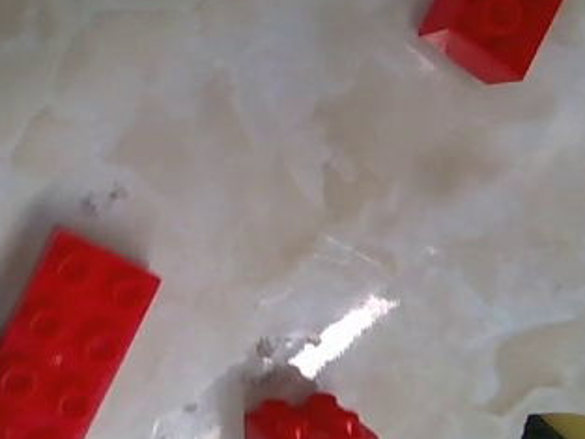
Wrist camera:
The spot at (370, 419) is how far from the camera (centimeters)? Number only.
25.2
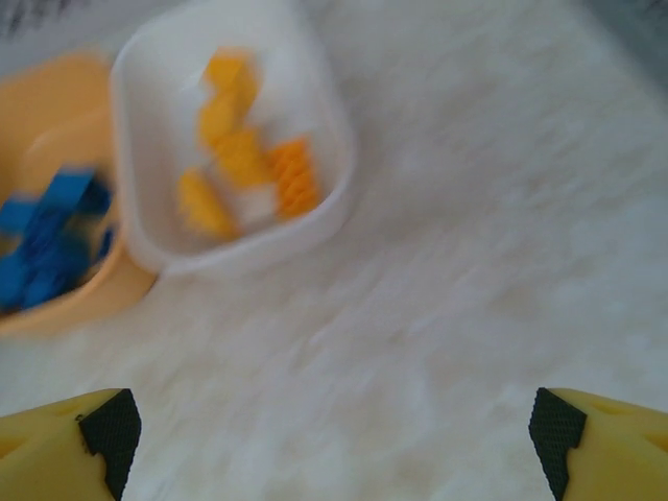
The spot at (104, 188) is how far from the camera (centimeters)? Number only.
37.4
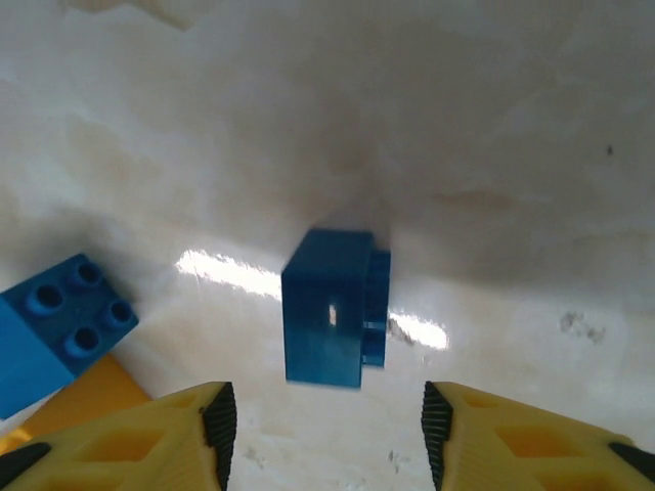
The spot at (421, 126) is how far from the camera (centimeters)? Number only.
10.4
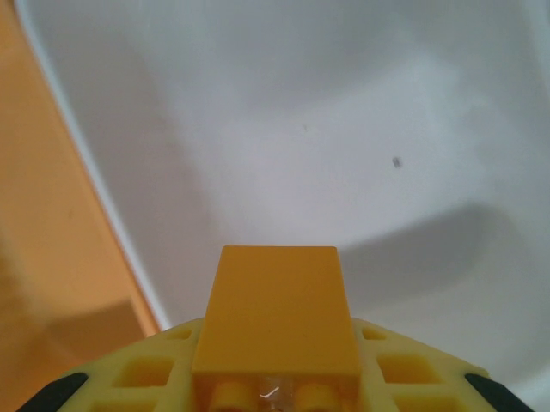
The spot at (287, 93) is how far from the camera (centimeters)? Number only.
17.5
